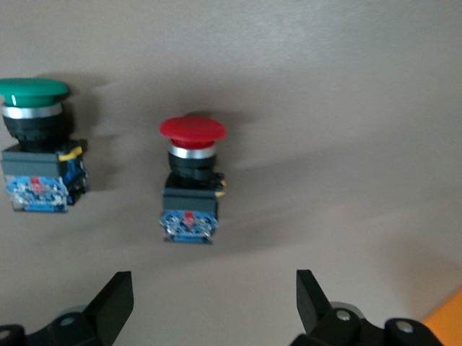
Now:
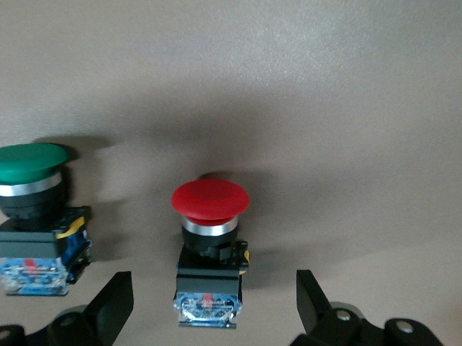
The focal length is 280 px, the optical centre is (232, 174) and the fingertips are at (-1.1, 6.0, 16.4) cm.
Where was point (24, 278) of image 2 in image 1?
[30, 195]
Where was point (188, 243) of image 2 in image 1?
[173, 167]
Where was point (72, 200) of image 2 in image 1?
[70, 133]
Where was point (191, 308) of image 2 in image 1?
[175, 225]
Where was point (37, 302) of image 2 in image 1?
[41, 218]
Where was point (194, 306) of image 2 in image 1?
[177, 224]
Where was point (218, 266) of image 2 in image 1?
[198, 187]
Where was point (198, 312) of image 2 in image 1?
[180, 229]
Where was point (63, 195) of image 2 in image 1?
[63, 126]
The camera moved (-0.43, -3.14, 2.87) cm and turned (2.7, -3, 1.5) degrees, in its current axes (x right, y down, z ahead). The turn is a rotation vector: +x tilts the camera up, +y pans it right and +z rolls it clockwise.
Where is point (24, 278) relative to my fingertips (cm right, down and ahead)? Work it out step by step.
Same point in image 1: (30, 195)
Lens distortion: small
With the camera's turn undone = (30, 195) rotated by (-2.7, 3, -1.5) degrees = (51, 212)
Parallax in y = 212 − 278 = -66 px
Pixels from centre = 212 − 174 = 38 px
Depth = (focal length × move down − pixels from centre × move ahead) / parallax = (280 × (-3.14) − 38 × 2.87) / (-66) = (-879.2 − 109.06) / (-66) = -988.26 / (-66) = 15.0 cm
Right of the camera ≈ -11.3 cm
Down from the camera ≈ 5.7 cm
From the fingertips = (right, down, depth) − fingertips = (-11.3, 5.7, 15.0) − (-1.1, 6.0, 16.4) = (-10.2, -0.3, -1.4) cm
Between the fingers? no
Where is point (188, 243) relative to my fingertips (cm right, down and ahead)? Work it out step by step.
Same point in image 1: (173, 167)
Lens distortion: small
With the camera's turn undone = (173, 167) rotated by (-2.7, 3, -1.5) degrees = (188, 182)
Parallax in y = 182 − 243 = -61 px
Pixels from centre = 182 − 174 = 8 px
Depth = (focal length × move down − pixels from centre × move ahead) / parallax = (280 × (-3.14) − 8 × 2.87) / (-61) = (-879.2 − 22.96) / (-61) = -902.16 / (-61) = 14.8 cm
Right of the camera = (x − centre x) × depth / focal length = (188 − 232) × 14.8 / 280 = -2.3 cm
Down from the camera = (y − centre y) × depth / focal length = (243 − 174) × 14.8 / 280 = 3.6 cm
From the fingertips = (right, down, depth) − fingertips = (-2.3, 3.6, 14.8) − (-1.1, 6.0, 16.4) = (-1.2, -2.4, -1.6) cm
Between the fingers? no
